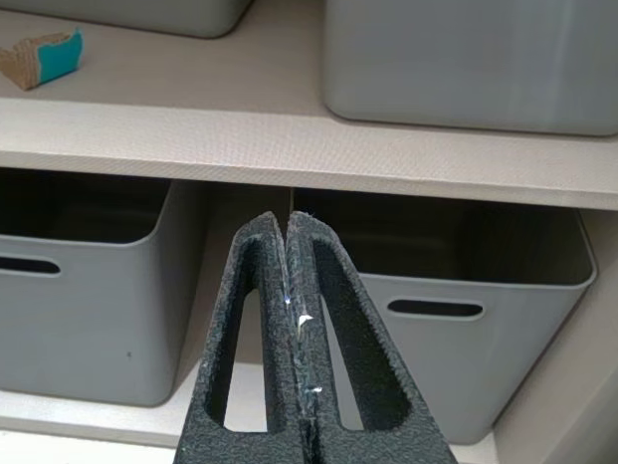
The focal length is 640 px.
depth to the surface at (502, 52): 44 cm
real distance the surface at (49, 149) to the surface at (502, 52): 32 cm
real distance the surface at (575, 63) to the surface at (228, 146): 24 cm
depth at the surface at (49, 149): 45 cm
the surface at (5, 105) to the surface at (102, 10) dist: 14 cm
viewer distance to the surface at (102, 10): 56 cm
